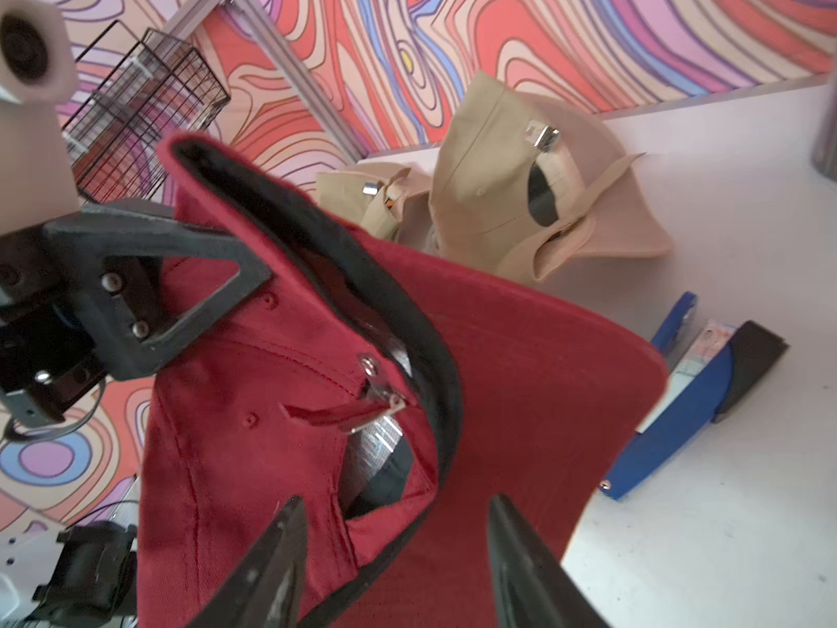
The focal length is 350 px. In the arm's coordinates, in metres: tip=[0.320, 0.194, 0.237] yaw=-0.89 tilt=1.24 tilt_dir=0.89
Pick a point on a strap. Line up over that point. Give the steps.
Strap: pixel (527, 265)
Going straight down, the gripper lands at: (575, 592)
Offset right in the picture ~ 0.042 m (measured parallel to the ground, though from here the point appears left of the landing spot)
Offset up in the picture ~ 0.172 m
Picture right, in the arm's axes = (cos(yaw), sin(yaw)) = (cos(-0.89), sin(-0.89)) = (0.629, -0.777)
Picture up, in the arm's axes = (-sin(yaw), cos(yaw)) = (0.777, 0.629)
Move = offset right * picture right + offset up * picture up = 0.042 * (0.629, -0.777) + 0.172 * (0.777, 0.629) = (0.160, 0.076) m
Target = tip + move = (0.320, 0.194) + (0.160, 0.076) = (0.480, 0.270) m
Length of the move = sqrt(0.160**2 + 0.076**2) = 0.177 m
Lined up to begin with (within 0.02 m)? 0.177 >= 0.02, so no
